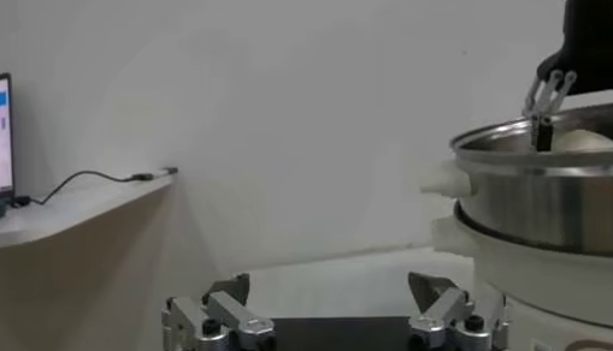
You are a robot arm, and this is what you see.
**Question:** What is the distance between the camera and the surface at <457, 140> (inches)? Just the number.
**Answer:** 17.5

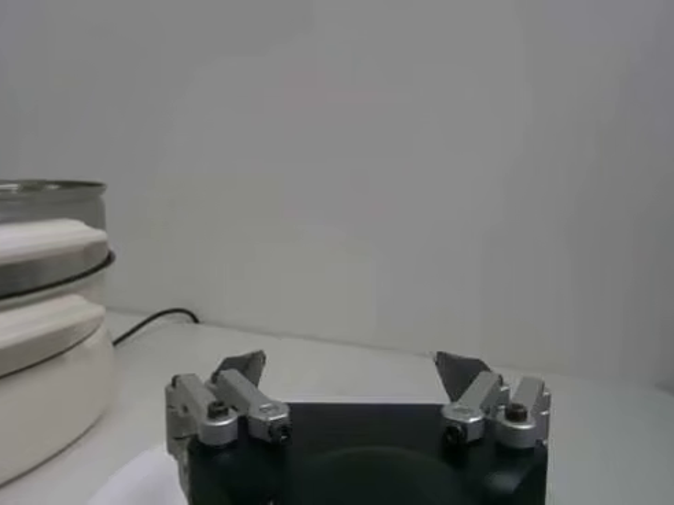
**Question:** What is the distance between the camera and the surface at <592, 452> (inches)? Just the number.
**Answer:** 15.5

